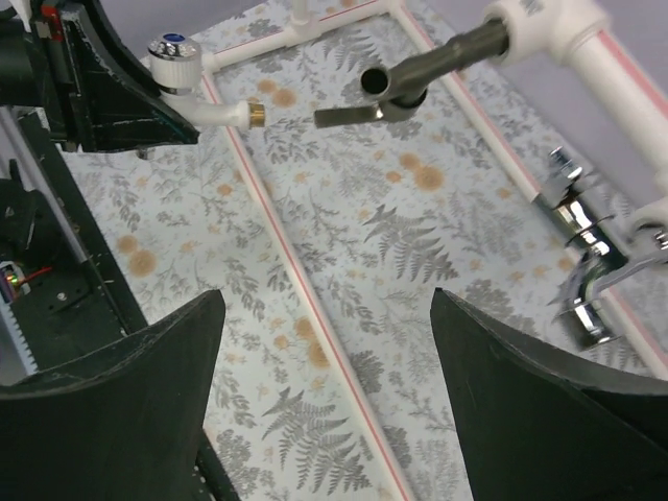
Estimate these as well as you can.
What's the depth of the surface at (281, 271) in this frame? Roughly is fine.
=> 59 centimeters.
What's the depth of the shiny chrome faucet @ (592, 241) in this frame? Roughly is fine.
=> 19 centimeters.
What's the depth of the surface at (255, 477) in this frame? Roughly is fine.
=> 50 centimeters.
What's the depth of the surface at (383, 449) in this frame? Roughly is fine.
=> 49 centimeters.
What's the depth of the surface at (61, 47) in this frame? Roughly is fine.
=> 26 centimeters.
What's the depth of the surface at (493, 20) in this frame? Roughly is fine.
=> 24 centimeters.
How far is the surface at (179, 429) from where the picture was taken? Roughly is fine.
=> 11 centimeters.
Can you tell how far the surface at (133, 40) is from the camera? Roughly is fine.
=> 74 centimeters.
